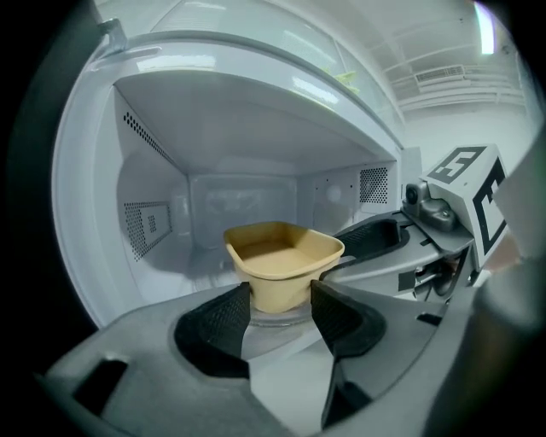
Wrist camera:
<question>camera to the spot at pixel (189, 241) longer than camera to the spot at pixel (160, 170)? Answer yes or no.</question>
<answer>Yes.</answer>
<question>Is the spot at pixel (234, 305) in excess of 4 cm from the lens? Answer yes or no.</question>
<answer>Yes.</answer>
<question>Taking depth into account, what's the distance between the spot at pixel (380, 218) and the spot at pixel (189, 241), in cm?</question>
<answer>33.0</answer>
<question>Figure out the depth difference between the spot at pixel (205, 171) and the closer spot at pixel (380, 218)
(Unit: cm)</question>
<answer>11.5</answer>
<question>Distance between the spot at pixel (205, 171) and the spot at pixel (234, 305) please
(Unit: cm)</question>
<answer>26.0</answer>
